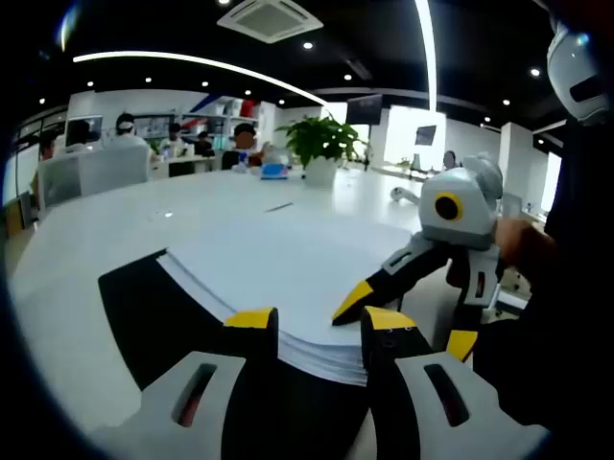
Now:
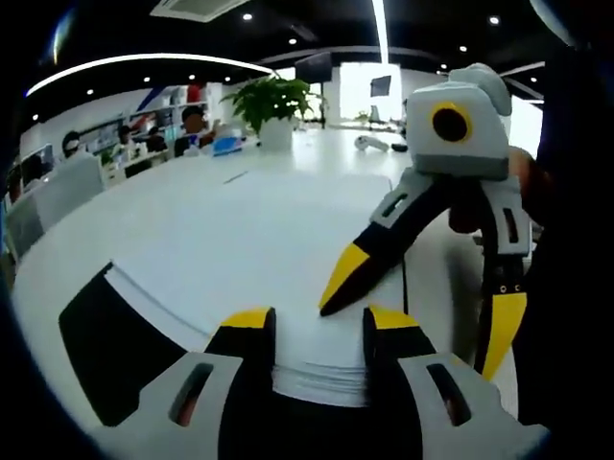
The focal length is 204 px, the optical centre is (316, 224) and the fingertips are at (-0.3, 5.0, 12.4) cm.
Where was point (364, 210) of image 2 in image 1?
[379, 257]
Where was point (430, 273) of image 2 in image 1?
[422, 311]
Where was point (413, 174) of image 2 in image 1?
[420, 238]
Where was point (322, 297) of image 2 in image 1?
[335, 313]
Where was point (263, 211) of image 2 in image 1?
[302, 241]
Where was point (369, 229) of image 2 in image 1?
[379, 273]
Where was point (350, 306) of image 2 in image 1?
[355, 322]
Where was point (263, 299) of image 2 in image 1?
[282, 302]
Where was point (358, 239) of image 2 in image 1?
[369, 278]
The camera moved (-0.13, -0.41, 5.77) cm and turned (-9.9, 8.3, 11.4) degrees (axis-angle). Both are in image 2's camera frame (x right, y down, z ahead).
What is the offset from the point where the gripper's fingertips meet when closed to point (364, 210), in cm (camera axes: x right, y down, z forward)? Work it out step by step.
Same point in image 1: (379, 257)
Lens distortion: too large to triangulate
Depth by eye ≈ 25.7 cm
Right of the camera ≈ 6.2 cm
Down from the camera ≈ -1.8 cm
Offset = (right, down, depth) - fingertips = (6.2, -1.8, 25.7) - (-0.3, 5.0, 12.4) = (6.5, -6.8, 13.3) cm
Is that point where the fingertips would close? no
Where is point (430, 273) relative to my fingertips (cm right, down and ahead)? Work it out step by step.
Same point in image 1: (422, 311)
Lens distortion: too large to triangulate
Depth by eye ≈ 15.2 cm
Right of the camera ≈ 9.8 cm
Down from the camera ≈ 4.2 cm
Offset = (right, down, depth) - fingertips = (9.8, 4.2, 15.2) - (-0.3, 5.0, 12.4) = (10.1, -0.8, 2.8) cm
Is that point where the fingertips would close? no
